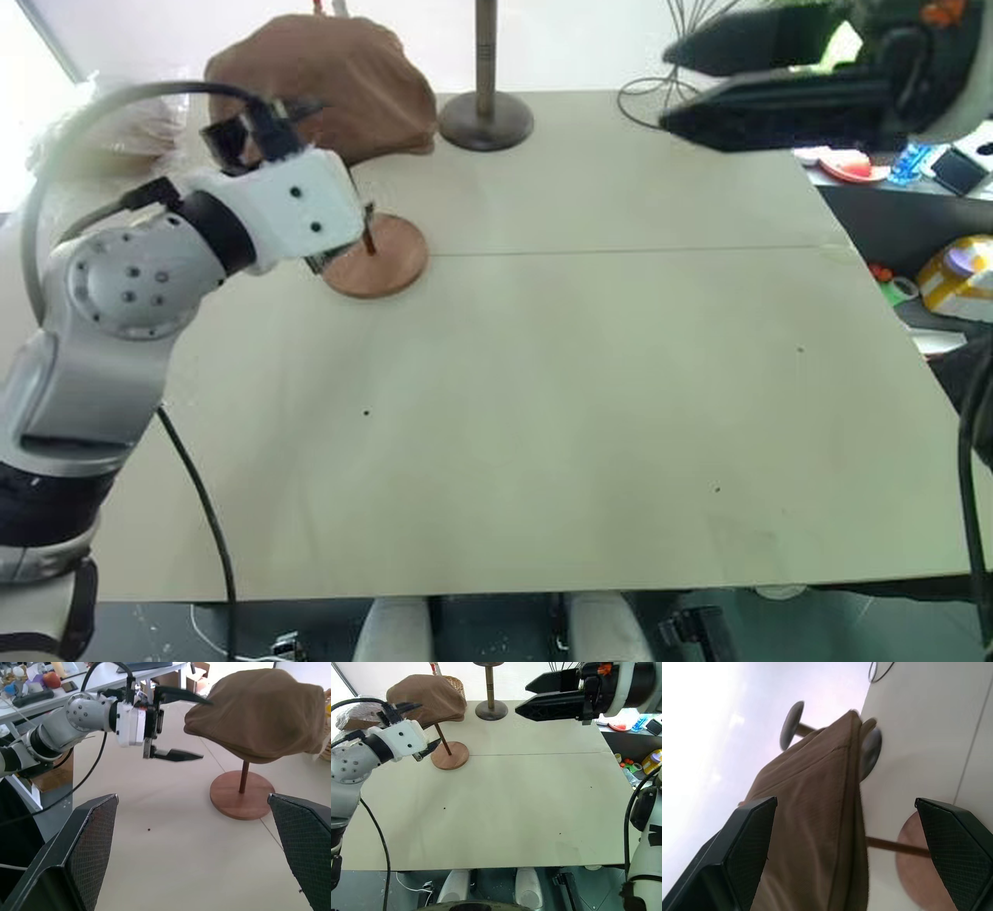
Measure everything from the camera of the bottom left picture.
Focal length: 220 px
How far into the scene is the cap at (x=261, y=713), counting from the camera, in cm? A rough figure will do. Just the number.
33

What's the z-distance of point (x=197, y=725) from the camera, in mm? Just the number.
345

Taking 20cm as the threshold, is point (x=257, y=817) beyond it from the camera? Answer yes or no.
yes

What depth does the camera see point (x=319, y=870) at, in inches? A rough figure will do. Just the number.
3

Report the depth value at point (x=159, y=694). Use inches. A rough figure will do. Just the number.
13

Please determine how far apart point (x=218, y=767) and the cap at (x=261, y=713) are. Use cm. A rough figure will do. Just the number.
24

